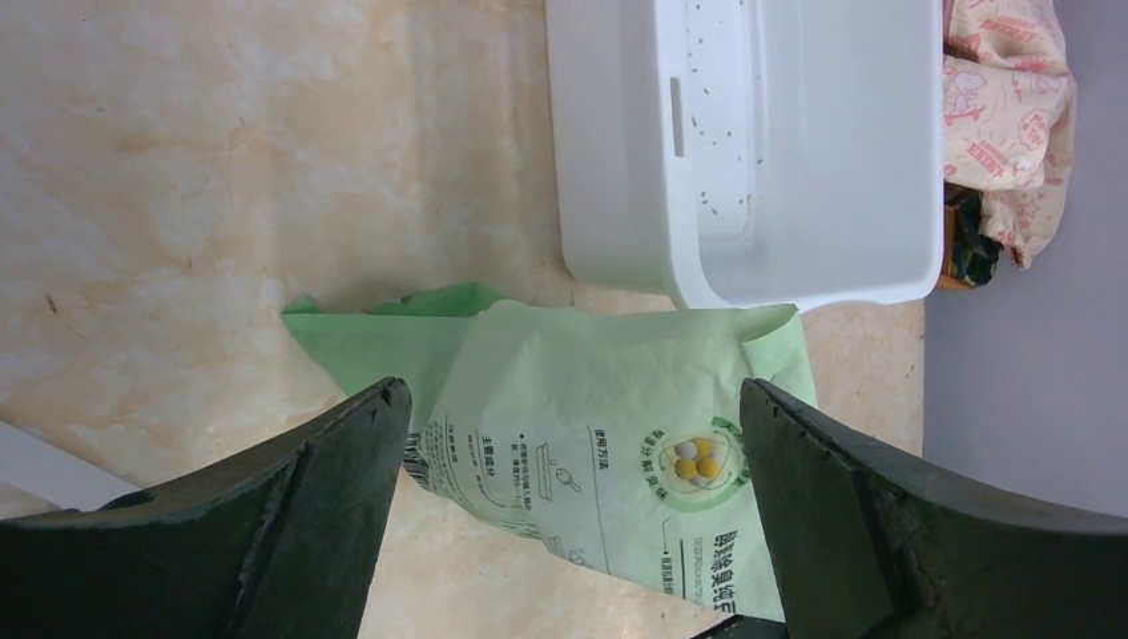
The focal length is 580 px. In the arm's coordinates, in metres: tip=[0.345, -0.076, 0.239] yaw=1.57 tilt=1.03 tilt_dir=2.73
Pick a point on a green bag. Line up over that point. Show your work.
Green bag: at (573, 438)
Spot straight below the gripper: (382, 367)
Offset right in the image ≈ 0.051 m
Offset up in the image ≈ -0.026 m
Image right, in the arm's axes = (cos(yaw), sin(yaw)) = (cos(1.57), sin(1.57)) = (0.001, 1.000)
Image up, in the arm's axes = (-sin(yaw), cos(yaw)) = (-1.000, 0.001)
Move = offset right × image right + offset up × image up = 0.051 × (0.001, 1.000) + (-0.026) × (-1.000, 0.001) = (0.026, 0.051) m
Target = tip + move = (0.345, -0.076) + (0.026, 0.051) = (0.371, -0.025) m
Distance to move = √(0.026² + 0.051²) = 0.057 m
Already lined up (within 0.02 m)? 0.057 ≥ 0.02, so no
